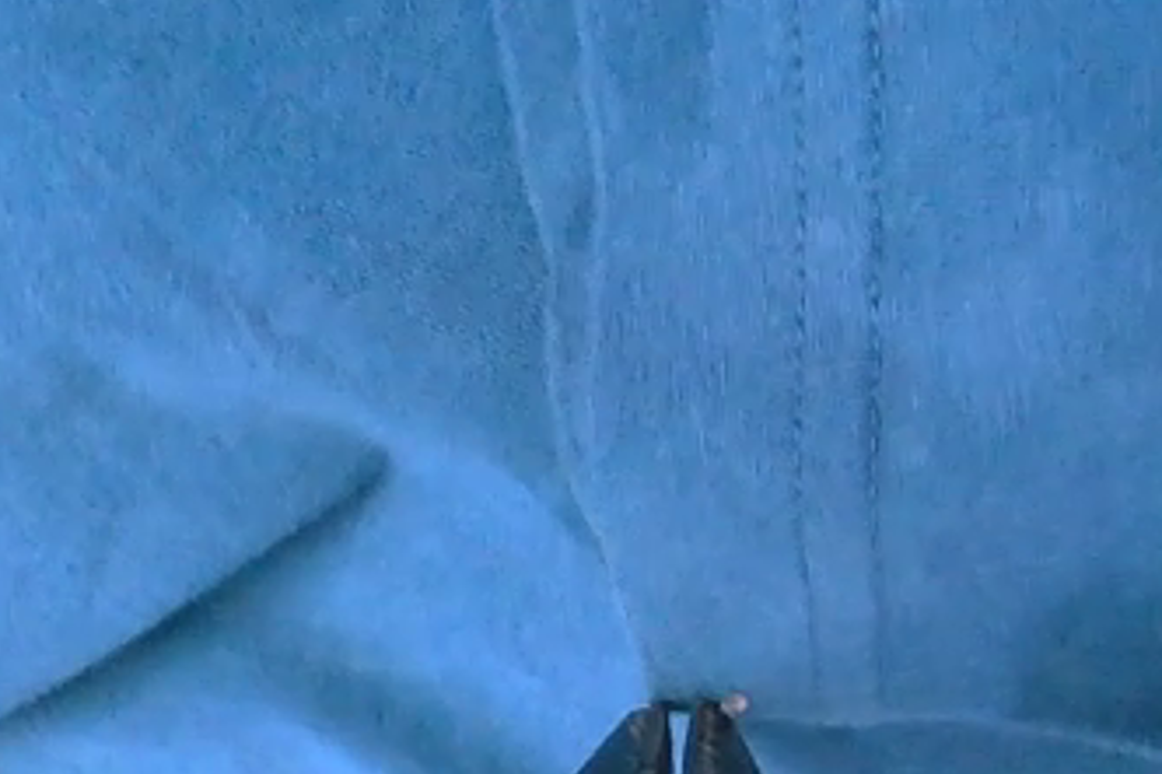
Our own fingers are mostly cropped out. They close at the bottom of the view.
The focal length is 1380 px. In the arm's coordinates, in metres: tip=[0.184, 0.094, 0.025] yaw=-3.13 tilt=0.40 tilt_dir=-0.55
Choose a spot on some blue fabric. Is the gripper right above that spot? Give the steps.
Blue fabric: pixel (1104, 271)
Going straight down, the gripper lands at: (691, 711)
Offset right in the image ~ 0.035 m
Offset up in the image ~ 0.058 m
Image right, in the arm's axes = (cos(yaw), sin(yaw)) = (cos(-3.13), sin(-3.13)) = (-1.000, -0.012)
Image up, in the arm's axes = (-sin(yaw), cos(yaw)) = (0.012, -1.000)
Move = offset right * image right + offset up * image up = 0.035 * (-1.000, -0.012) + 0.058 * (0.012, -1.000) = (-0.034, -0.058) m
Target = tip + move = (0.184, 0.094) + (-0.034, -0.058) = (0.150, 0.036) m
Length of the move = sqrt((-0.034)**2 + (-0.058)**2) = 0.067 m
Lined up (within 0.02 m)? 0.067 >= 0.02, so no
